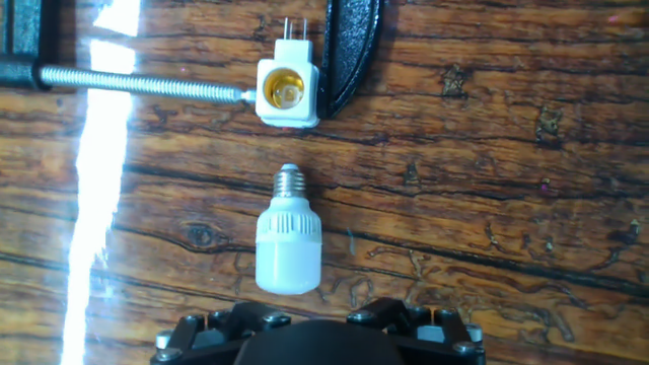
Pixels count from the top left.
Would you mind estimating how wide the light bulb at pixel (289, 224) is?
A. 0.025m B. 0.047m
B
